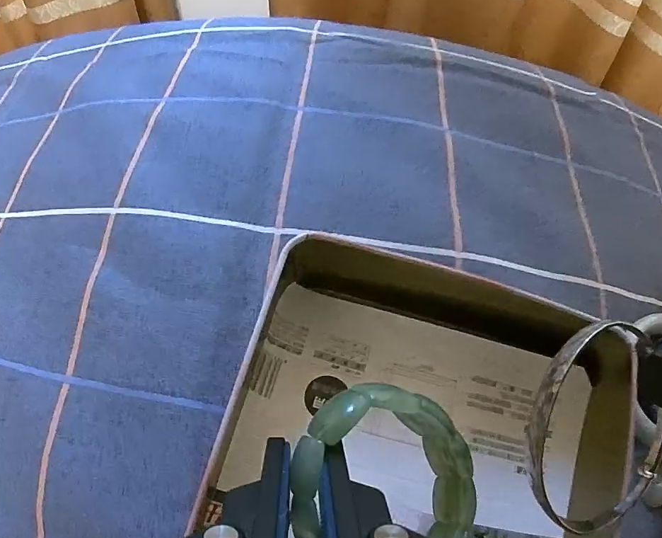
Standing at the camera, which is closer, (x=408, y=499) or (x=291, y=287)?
(x=408, y=499)

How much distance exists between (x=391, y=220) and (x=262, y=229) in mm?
65

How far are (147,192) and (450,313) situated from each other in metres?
0.17

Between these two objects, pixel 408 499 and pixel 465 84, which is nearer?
pixel 408 499

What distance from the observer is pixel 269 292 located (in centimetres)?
14.8

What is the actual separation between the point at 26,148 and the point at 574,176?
1.212 feet

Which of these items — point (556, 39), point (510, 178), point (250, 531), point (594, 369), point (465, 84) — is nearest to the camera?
point (250, 531)

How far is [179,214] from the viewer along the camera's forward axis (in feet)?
0.70

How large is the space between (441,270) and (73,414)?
0.550ft

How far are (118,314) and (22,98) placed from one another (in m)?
0.24

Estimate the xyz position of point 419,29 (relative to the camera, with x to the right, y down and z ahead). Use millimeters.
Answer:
(132, -352, 556)

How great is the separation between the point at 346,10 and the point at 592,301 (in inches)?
23.66

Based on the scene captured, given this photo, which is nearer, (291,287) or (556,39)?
(291,287)

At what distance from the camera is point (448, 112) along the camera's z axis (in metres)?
0.27

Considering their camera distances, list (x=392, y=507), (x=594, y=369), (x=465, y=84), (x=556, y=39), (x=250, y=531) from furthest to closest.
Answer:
(x=556, y=39) > (x=465, y=84) > (x=594, y=369) > (x=392, y=507) > (x=250, y=531)

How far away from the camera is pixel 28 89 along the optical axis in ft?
0.92

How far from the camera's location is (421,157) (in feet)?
0.80

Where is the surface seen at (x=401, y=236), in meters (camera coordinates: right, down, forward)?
(0.035, -0.017, 0.216)

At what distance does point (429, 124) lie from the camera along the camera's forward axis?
258 millimetres

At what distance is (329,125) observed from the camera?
0.25m

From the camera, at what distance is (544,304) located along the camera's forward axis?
15.2 centimetres

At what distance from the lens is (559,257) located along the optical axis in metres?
0.22

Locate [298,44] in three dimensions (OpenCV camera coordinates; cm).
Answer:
(-2.1, -16.6, 29.0)
